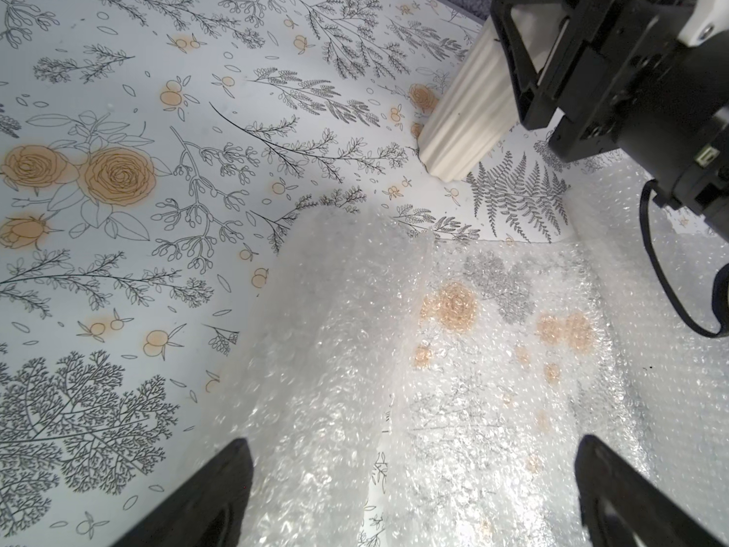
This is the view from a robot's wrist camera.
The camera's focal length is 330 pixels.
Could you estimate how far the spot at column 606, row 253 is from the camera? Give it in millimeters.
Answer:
approximately 307 mm
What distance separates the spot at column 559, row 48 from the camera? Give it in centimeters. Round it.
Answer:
approximately 13 cm
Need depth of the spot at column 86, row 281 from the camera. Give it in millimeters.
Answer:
approximately 223 mm
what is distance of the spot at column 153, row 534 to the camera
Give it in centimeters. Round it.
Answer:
approximately 7 cm
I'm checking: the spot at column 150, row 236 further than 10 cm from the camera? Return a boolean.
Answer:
true
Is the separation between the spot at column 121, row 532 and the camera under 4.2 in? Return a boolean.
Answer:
false
